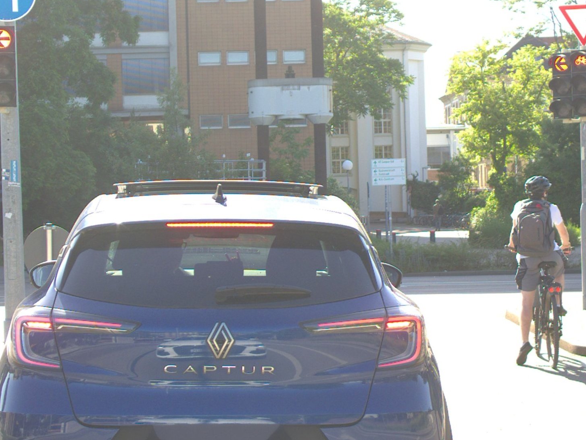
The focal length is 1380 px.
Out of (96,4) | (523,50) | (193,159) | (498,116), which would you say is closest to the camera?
(193,159)

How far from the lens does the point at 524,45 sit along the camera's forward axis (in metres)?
69.6

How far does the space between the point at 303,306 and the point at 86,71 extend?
50.8 metres

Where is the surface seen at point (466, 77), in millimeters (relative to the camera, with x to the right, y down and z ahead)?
(9933, -8124, 79442)

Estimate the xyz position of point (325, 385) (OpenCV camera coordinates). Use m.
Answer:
(0.11, 0.58, 4.88)

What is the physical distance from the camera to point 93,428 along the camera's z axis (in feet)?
15.9

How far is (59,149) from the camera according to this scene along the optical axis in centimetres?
5351

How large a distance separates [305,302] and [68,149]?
49580mm

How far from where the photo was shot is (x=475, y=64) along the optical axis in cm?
7932

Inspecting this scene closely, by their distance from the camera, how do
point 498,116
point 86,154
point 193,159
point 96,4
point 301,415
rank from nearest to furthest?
point 301,415
point 193,159
point 86,154
point 96,4
point 498,116

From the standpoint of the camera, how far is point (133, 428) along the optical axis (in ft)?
15.8

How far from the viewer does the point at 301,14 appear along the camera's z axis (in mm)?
79613

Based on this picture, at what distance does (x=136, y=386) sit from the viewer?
4.88 meters

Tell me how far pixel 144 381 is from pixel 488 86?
249 feet

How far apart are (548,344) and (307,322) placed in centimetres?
862

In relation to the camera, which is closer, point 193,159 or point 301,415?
point 301,415

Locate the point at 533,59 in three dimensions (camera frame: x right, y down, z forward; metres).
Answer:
(13.89, -9.20, 79.98)

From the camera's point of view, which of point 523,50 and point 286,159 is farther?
point 523,50

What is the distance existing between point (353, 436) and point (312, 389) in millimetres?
215

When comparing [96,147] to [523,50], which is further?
[523,50]

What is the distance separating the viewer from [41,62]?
53.8m

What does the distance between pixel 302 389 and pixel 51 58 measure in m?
50.2

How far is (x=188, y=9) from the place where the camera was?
79.4 m
